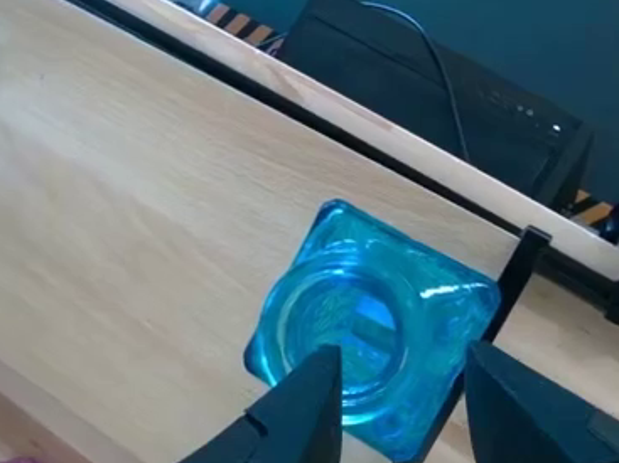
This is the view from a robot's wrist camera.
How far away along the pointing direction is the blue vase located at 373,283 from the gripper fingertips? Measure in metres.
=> 0.059
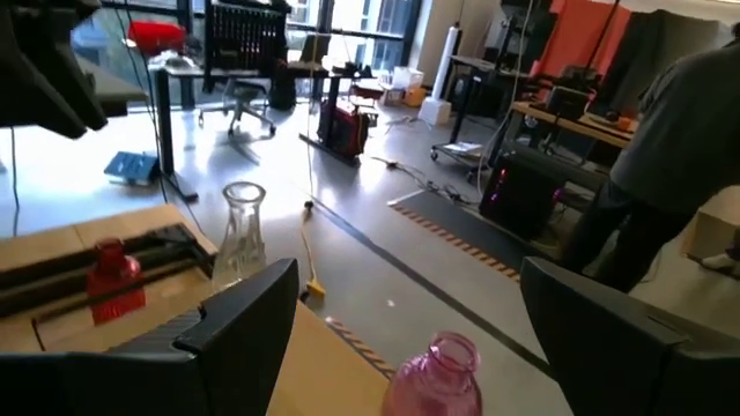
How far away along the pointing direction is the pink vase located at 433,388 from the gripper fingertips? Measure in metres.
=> 0.069
